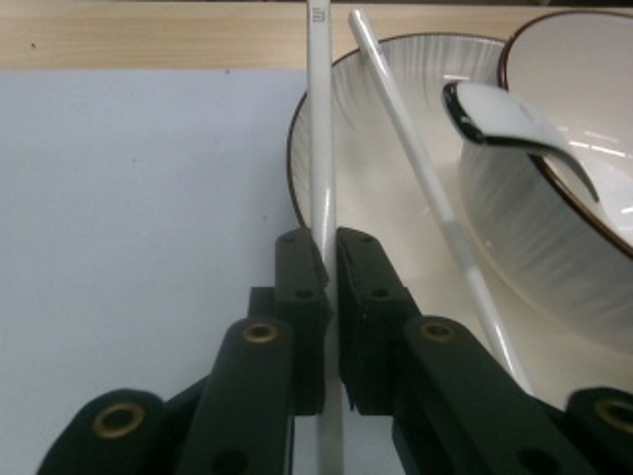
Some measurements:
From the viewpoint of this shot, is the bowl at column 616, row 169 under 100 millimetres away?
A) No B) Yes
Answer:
A)
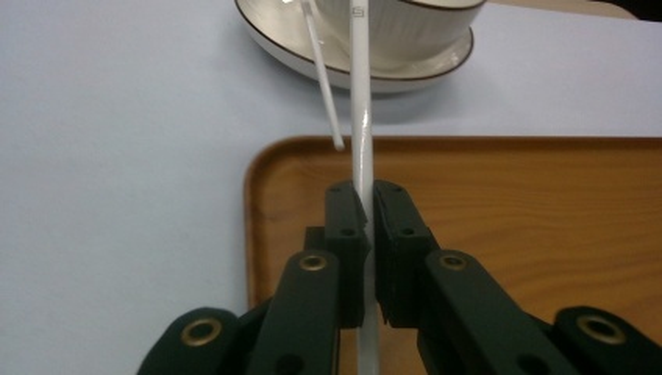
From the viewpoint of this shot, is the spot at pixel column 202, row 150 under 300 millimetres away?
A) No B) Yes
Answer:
B)
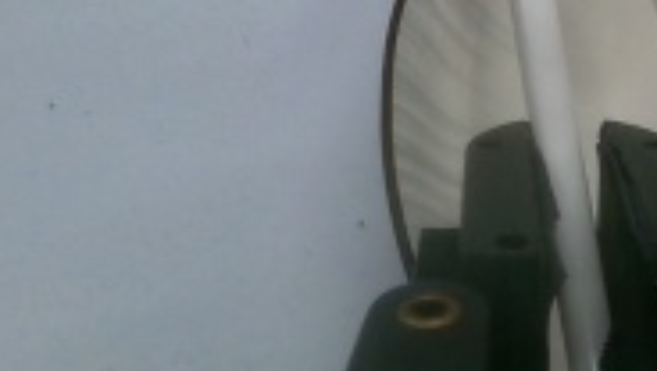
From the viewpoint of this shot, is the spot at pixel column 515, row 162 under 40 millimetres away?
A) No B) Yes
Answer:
A)
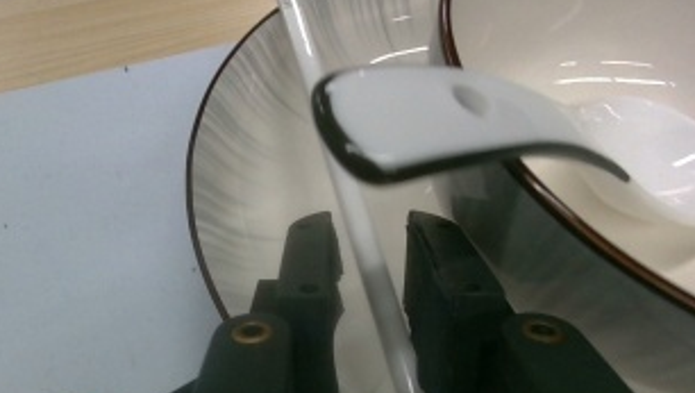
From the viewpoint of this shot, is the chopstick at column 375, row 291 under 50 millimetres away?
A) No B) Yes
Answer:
A)
